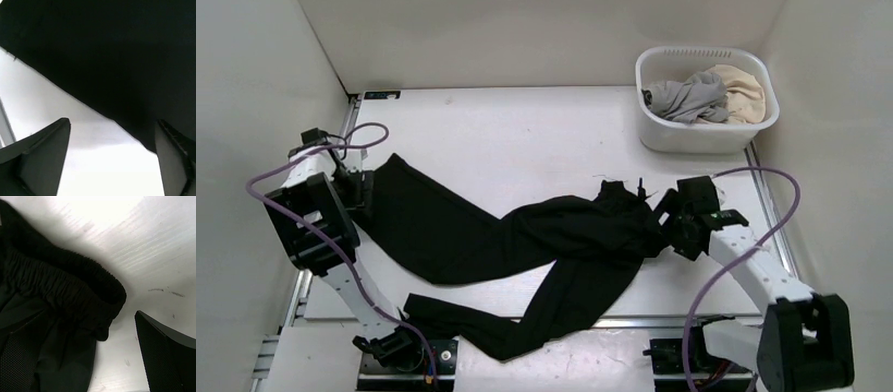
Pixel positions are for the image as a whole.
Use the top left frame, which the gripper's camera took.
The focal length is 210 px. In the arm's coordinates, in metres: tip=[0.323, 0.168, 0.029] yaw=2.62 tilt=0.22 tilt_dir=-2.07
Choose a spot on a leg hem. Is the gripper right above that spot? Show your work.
Leg hem: at (36, 38)
Where the gripper would land: (112, 102)
Offset right in the picture ≈ -0.047 m
Offset up in the picture ≈ 0.052 m
Picture right, in the arm's axes = (cos(yaw), sin(yaw)) = (cos(2.62), sin(2.62)) = (-0.867, 0.498)
Picture up, in the arm's axes = (-sin(yaw), cos(yaw)) = (-0.498, -0.867)
Move = offset right × picture right + offset up × picture up = -0.047 × (-0.867, 0.498) + 0.052 × (-0.498, -0.867) = (0.015, -0.068) m
Target = tip + move = (0.323, 0.168) + (0.015, -0.068) = (0.338, 0.100) m
Length of the move = √(0.015² + (-0.068)²) = 0.070 m
Lined up (within 0.02 m)? 0.070 ≥ 0.02, so no
